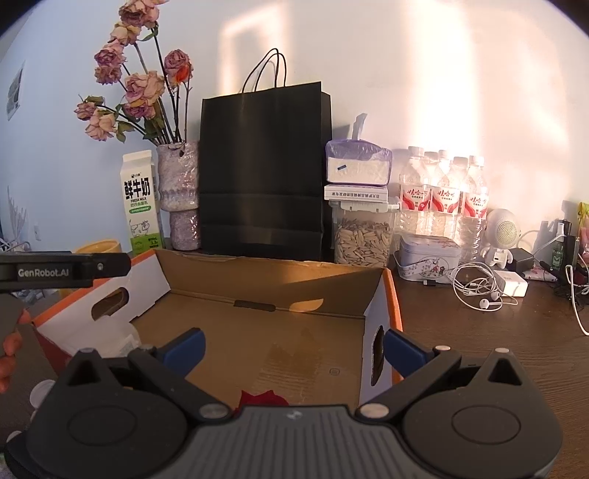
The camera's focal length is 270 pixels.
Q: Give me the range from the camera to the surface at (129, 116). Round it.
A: Relative to the camera, the surface at (129, 116) sits at a depth of 0.47 m.
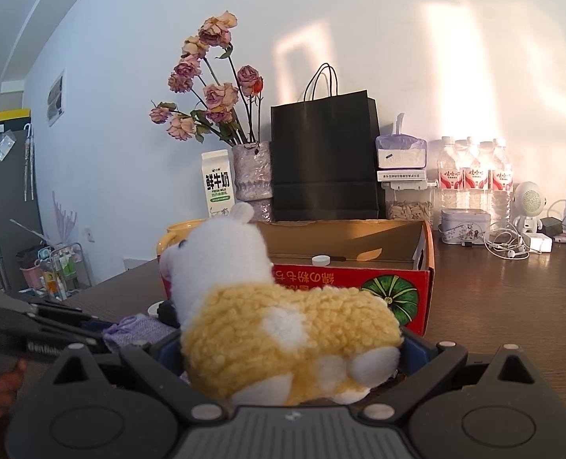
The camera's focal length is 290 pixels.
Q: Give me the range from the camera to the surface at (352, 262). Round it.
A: Relative to the camera, the surface at (352, 262) sits at a depth of 0.48 m.
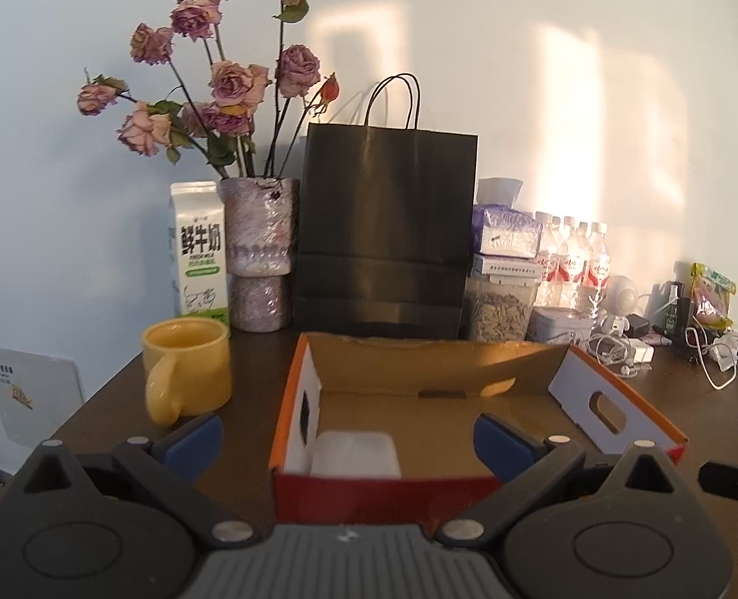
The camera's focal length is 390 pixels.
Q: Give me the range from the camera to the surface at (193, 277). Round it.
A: Relative to the camera, the surface at (193, 277) sits at a depth of 0.51 m.
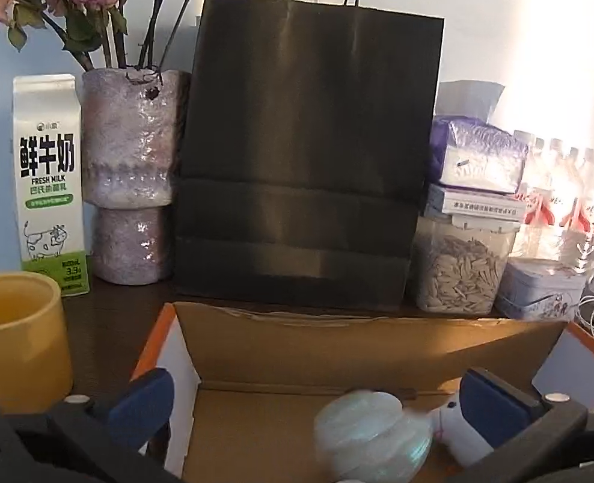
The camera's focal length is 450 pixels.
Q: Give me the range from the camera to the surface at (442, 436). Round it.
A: Relative to the camera, the surface at (442, 436) sits at a depth of 0.26 m.
